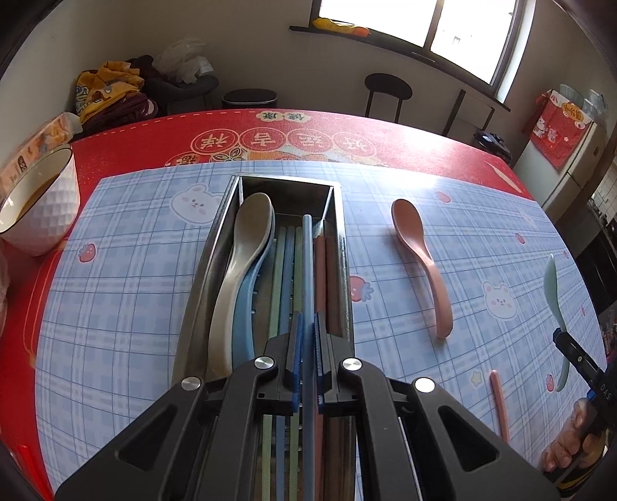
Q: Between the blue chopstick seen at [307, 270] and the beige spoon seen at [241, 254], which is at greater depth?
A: The beige spoon is further.
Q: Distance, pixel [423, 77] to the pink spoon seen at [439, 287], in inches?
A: That's roughly 52.4 inches.
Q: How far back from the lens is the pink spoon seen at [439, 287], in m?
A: 0.180 meters or so.
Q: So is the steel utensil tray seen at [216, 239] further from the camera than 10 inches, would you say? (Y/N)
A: N
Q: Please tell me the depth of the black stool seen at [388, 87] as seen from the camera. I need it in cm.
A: That's 88.3 centimeters.
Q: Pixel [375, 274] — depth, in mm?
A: Close to 202 millimeters.
